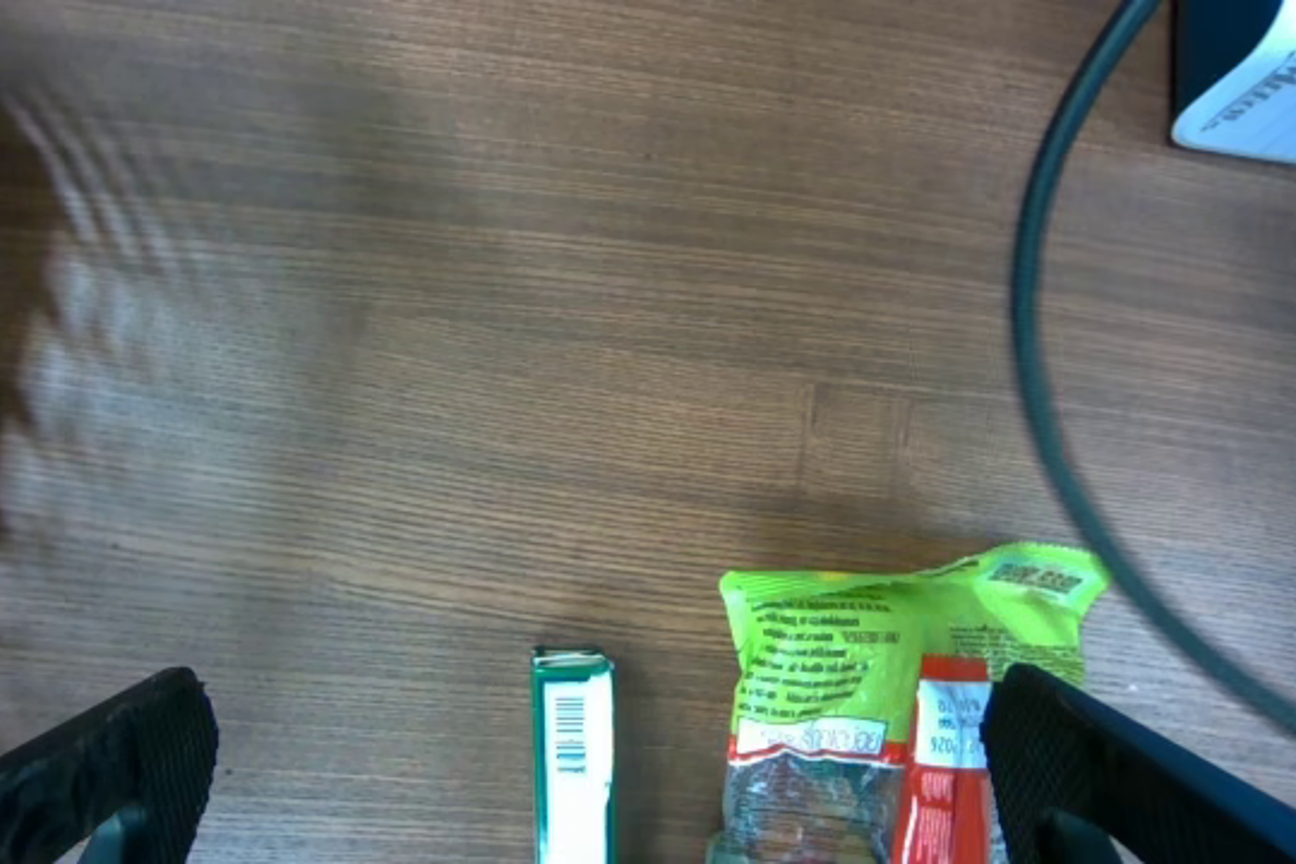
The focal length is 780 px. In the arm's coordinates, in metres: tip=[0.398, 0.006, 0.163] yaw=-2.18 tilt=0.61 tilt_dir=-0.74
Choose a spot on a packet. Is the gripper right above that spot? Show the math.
Packet: at (855, 639)
Going straight down, the gripper lands at: (552, 604)
Gap right in the image ≈ 0.092 m
Gap up in the image ≈ -0.008 m
Image right, in the arm's axes = (cos(yaw), sin(yaw)) = (cos(-2.18), sin(-2.18)) = (-0.572, -0.820)
Image up, in the arm's axes = (-sin(yaw), cos(yaw)) = (0.820, -0.572)
Move = gap right * image right + gap up * image up = 0.092 * (-0.572, -0.820) + (-0.008) * (0.820, -0.572) = (-0.059, -0.071) m
New position = tip + move = (0.398, 0.006) + (-0.059, -0.071) = (0.339, -0.065) m
Length of the move = sqrt((-0.059)^2 + (-0.071)^2) = 0.092 m
Lined up (within 0.02 m)? 0.092 >= 0.02, so no
